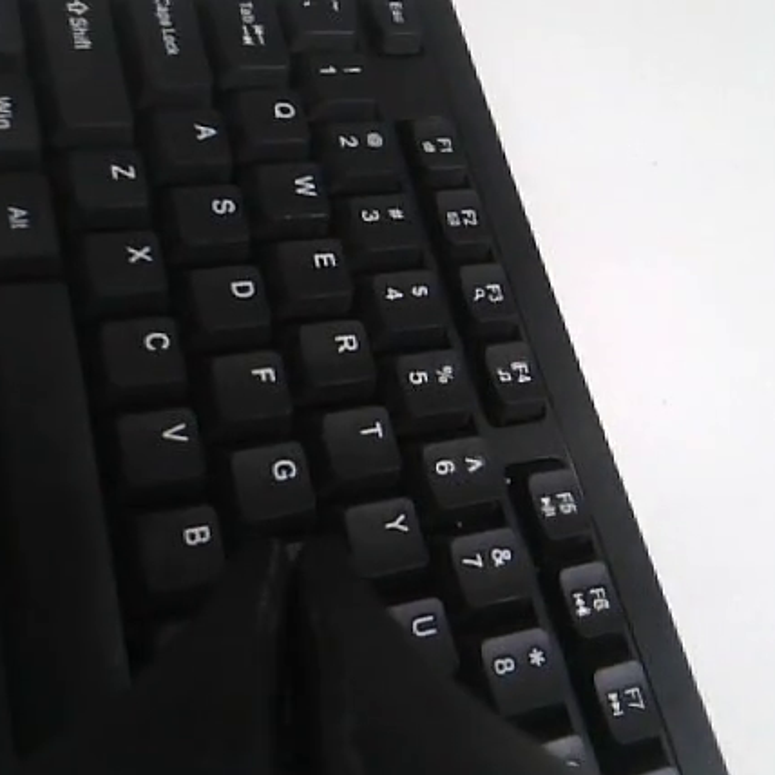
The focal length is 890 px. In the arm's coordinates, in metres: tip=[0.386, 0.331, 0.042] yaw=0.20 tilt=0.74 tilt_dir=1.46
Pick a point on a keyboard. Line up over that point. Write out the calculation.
Keyboard: at (198, 288)
Where the gripper would land: (227, 663)
Offset right in the picture ≈ -0.008 m
Offset up in the picture ≈ 0.071 m
Picture right, in the arm's axes = (cos(yaw), sin(yaw)) = (cos(0.20), sin(0.20)) = (0.980, 0.199)
Picture up, in the arm's axes = (-sin(yaw), cos(yaw)) = (-0.199, 0.980)
Move = offset right * picture right + offset up * picture up = -0.008 * (0.980, 0.199) + 0.071 * (-0.199, 0.980) = (-0.022, 0.068) m
New position = tip + move = (0.386, 0.331) + (-0.022, 0.068) = (0.364, 0.399) m
Length of the move = sqrt((-0.022)^2 + 0.068^2) = 0.071 m
Lined up before the move (within 0.02 m)? 0.071 >= 0.02, so no
